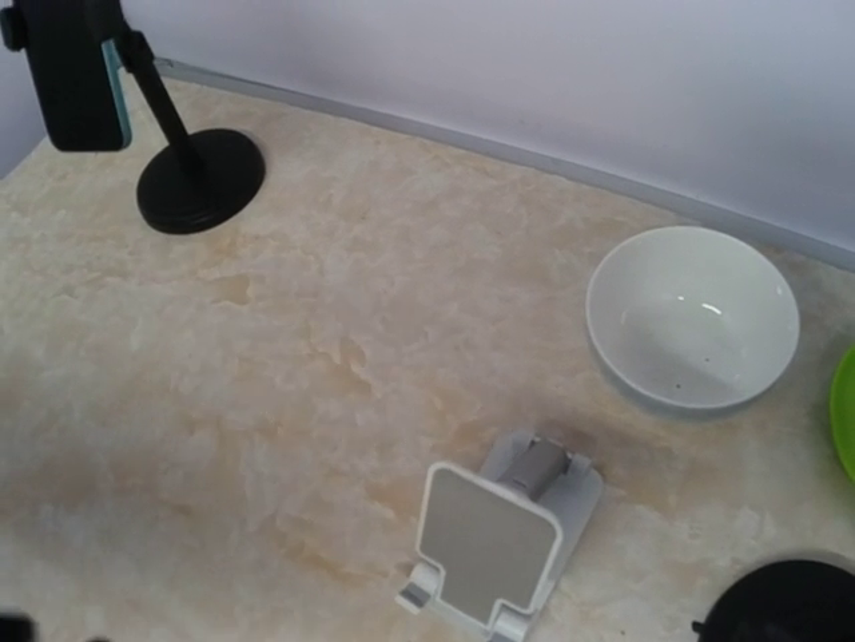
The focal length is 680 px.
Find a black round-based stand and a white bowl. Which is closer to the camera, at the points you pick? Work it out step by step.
Black round-based stand: pixel (179, 201), depth ≈ 53.1 cm
White bowl: pixel (692, 314), depth ≈ 39.9 cm
Depths: 39.9 < 53.1
Closer to the camera: white bowl
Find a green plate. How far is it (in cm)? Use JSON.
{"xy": [844, 380], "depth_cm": 36.9}
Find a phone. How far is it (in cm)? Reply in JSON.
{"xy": [72, 67], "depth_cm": 37.5}
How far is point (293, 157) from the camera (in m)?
0.564
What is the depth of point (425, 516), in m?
0.310
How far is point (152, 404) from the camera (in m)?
0.444
